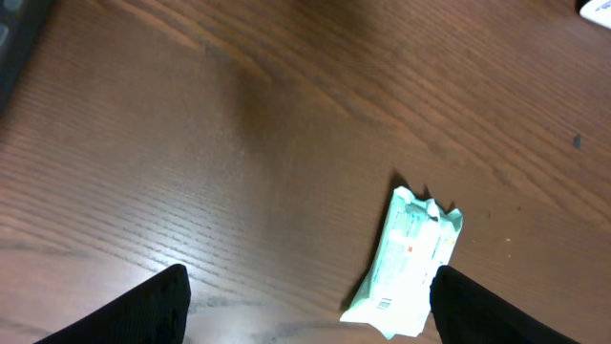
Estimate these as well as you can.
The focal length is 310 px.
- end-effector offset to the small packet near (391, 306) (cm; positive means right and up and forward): (7.6, -15.7, 12.5)
